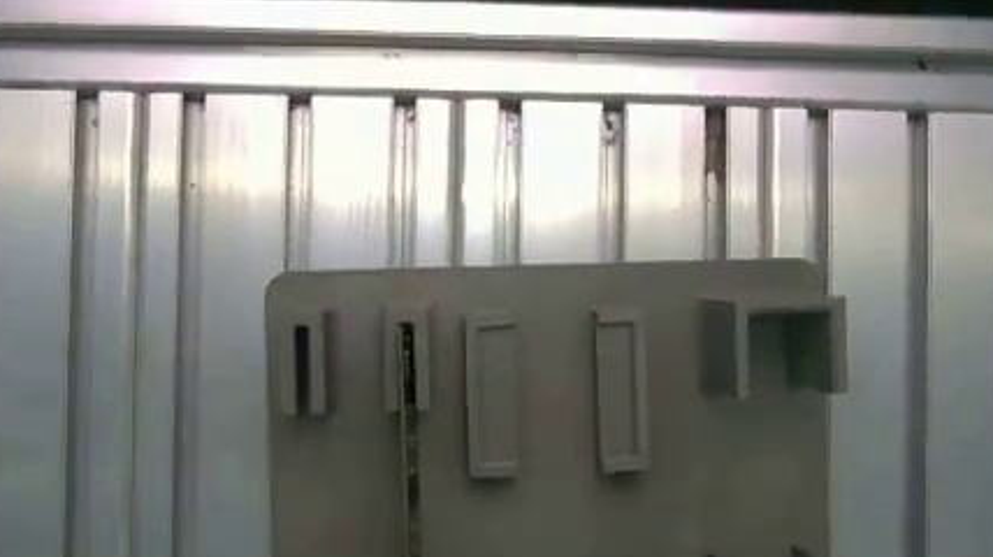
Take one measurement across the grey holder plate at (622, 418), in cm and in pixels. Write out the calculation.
True size ≈ 20.5 cm
Edge pixels: (274, 499), (826, 484)
Apparent size = √((826 − 274)² + (499 − 484)²) = 552 px
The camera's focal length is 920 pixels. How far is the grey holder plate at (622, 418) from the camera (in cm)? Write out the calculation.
Distance from the camera = focal length × true size / apparent size = 920 × 20.5 / 552 = 34.2 cm
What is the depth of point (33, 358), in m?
0.341
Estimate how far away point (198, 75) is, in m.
0.347
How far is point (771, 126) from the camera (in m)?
0.355
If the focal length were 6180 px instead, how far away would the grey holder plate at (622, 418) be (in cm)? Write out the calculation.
Distance from the camera = focal length × true size / apparent size = 6180 × 20.5 / 552 = 229.5 cm
